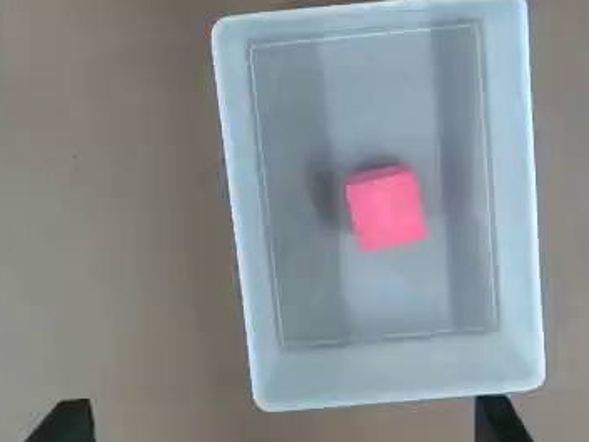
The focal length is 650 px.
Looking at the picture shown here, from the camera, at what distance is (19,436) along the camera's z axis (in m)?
0.68

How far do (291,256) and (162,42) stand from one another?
23.1cm

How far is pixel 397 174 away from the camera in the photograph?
1.777ft

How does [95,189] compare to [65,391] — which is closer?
[95,189]

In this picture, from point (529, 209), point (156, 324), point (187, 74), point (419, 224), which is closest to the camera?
point (529, 209)

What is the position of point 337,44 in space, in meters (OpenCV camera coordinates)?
(0.040, -0.161, 0.576)

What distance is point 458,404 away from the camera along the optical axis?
2.097 feet

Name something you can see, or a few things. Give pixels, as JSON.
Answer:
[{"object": "clear box", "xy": [376, 379]}]

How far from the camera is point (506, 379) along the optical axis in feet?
1.75

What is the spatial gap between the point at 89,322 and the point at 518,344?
0.41 meters

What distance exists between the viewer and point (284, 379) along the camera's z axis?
58.7cm

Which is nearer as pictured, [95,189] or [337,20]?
[337,20]

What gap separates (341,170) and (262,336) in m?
0.17

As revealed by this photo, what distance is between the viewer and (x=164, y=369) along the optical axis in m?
0.65

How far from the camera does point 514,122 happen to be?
0.51 meters

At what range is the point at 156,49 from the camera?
58.8cm

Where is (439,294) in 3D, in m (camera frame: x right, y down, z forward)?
(0.139, 0.069, 0.617)

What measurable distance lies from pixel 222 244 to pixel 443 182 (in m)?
0.22
